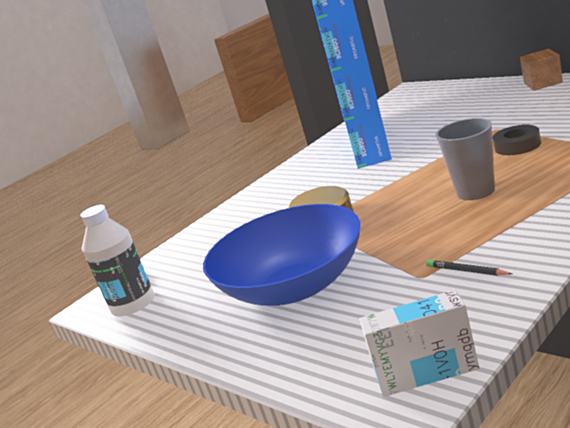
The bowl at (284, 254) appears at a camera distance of 89.5 cm.
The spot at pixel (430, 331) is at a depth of 60.0 cm.
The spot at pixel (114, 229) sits 87.0 cm from the camera.
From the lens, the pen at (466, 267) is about 75.5 cm away.
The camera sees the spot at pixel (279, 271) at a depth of 87.5 cm.
